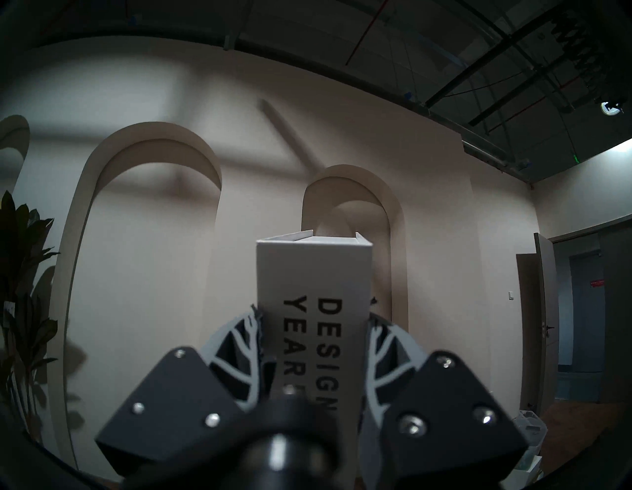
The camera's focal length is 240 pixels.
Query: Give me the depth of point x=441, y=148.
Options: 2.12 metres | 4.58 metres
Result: 2.12 metres
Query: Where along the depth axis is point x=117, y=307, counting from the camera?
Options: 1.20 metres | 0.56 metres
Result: 1.20 metres
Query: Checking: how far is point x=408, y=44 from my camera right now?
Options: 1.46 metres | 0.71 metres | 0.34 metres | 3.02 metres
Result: 3.02 metres
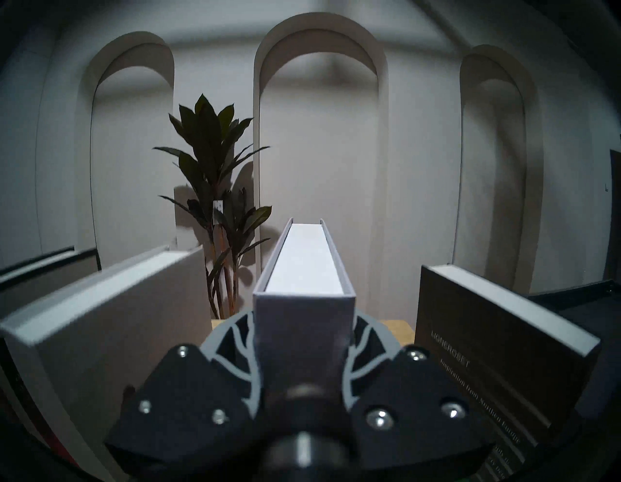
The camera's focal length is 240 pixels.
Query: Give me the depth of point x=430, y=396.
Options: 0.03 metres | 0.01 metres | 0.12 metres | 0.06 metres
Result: 0.06 metres
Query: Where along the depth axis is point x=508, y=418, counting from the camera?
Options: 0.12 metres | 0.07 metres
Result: 0.12 metres
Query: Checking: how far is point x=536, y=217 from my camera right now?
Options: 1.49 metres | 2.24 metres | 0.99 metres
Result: 1.49 metres
